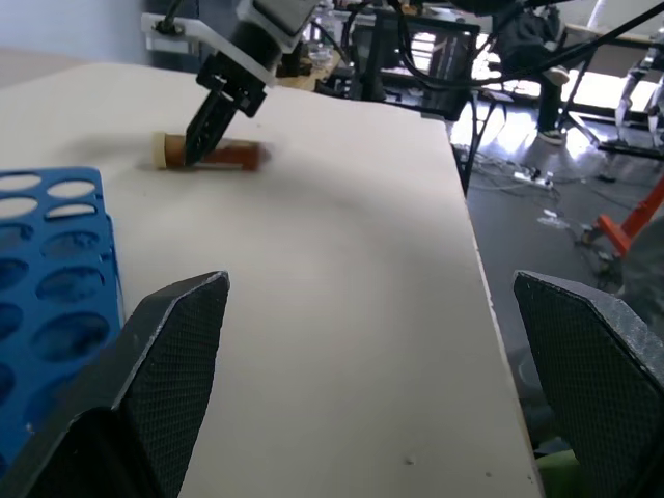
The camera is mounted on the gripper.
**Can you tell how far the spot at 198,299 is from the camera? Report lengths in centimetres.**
8.3cm from the camera.

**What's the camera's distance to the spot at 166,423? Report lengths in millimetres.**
It's about 67mm away.

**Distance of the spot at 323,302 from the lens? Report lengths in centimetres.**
It's about 26.2cm away.

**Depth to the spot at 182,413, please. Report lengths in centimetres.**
Roughly 7.3cm from the viewpoint.

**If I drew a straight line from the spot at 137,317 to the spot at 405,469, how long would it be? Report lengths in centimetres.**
15.0cm

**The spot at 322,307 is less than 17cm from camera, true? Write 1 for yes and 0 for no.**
0

